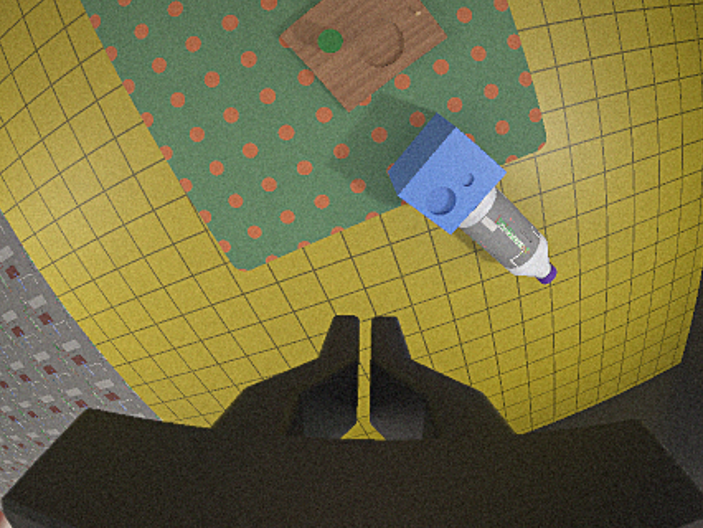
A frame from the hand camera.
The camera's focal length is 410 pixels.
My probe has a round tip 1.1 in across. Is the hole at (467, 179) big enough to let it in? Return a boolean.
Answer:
false
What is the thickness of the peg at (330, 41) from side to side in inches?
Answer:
1.0
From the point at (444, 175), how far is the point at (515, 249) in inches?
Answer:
5.6
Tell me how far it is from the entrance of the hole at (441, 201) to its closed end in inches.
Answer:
0.3
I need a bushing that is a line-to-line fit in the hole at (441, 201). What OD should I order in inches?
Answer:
1.3
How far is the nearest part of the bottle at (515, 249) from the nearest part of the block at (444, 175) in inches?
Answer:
0.2
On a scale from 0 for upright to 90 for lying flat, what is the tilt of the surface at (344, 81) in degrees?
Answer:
90
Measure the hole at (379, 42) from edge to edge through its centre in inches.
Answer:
2.1
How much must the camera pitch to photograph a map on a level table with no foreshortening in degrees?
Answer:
31
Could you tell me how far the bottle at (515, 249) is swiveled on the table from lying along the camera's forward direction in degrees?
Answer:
46
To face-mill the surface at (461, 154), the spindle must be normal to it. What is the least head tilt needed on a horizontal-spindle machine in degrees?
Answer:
90
